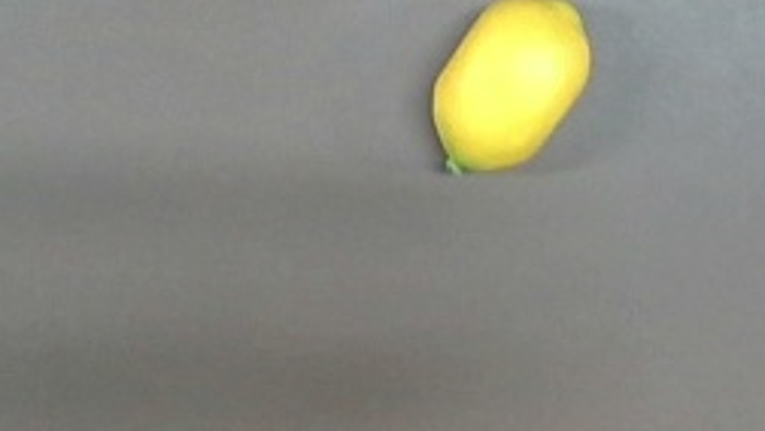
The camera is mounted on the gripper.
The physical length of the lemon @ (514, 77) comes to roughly 9.3 centimetres.
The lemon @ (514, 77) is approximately 5.5 centimetres in width.
